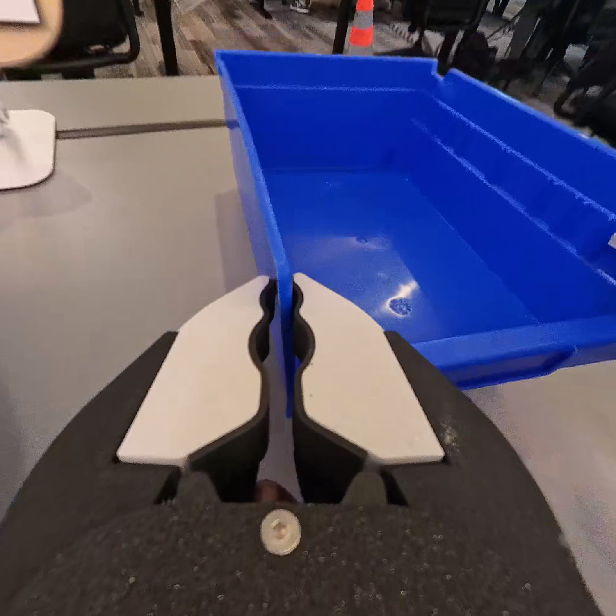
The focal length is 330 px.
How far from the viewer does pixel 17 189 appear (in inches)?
11.84

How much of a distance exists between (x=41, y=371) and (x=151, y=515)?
0.213 meters

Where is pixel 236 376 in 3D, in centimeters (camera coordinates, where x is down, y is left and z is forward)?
(1.7, 1.8, 8.0)

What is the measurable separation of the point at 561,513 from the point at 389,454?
0.684 ft

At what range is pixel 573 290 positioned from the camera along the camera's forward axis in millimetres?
217

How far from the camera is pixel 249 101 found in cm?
29.1

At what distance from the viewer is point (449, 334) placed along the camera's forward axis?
22.5 cm

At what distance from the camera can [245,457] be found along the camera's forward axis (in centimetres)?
7.1

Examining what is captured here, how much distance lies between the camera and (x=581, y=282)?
0.698ft

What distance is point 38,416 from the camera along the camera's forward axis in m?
0.186

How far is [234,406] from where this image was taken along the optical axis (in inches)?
2.84

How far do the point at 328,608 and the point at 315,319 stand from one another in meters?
0.067

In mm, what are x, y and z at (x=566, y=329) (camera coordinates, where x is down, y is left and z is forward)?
(9, -116, 160)

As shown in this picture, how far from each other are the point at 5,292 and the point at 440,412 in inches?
11.95

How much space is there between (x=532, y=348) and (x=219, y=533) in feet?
0.490

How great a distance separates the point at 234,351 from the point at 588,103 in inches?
79.67

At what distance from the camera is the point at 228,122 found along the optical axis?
260 millimetres

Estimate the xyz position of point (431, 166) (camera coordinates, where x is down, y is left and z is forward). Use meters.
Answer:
(-0.135, -0.116, 0.321)
